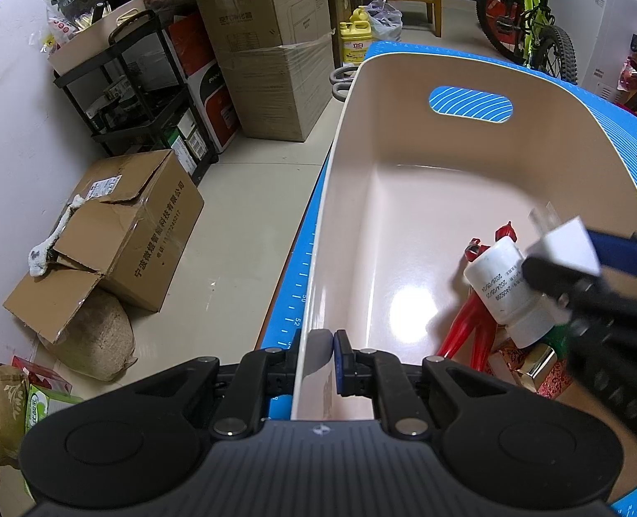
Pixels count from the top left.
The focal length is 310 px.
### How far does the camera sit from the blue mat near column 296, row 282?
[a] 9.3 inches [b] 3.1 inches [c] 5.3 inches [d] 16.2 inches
[a] 9.3 inches

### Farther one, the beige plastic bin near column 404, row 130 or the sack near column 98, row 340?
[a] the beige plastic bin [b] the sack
[b] the sack

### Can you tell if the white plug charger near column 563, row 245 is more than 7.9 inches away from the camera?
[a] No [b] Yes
[a] No

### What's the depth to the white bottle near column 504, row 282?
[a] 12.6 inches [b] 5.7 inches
[b] 5.7 inches

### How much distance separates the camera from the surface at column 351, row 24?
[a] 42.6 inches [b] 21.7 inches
[a] 42.6 inches

